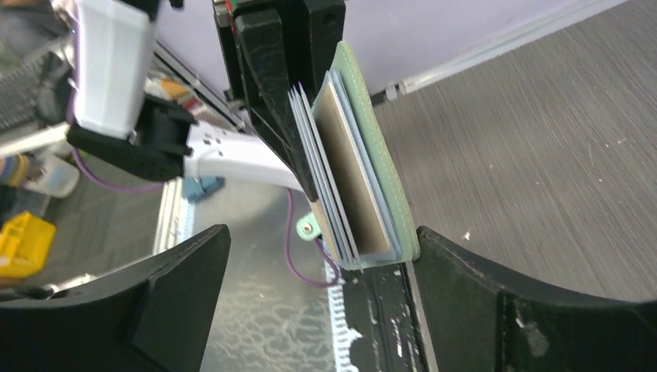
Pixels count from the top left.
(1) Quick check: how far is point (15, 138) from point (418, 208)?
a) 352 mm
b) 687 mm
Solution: b)
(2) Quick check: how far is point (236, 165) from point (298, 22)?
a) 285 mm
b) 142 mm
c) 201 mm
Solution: a)
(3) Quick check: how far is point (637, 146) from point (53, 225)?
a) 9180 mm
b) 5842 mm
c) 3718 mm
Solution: c)
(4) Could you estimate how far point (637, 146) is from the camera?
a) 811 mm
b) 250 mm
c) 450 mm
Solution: c)
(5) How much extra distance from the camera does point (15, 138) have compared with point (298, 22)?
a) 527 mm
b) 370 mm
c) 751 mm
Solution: b)
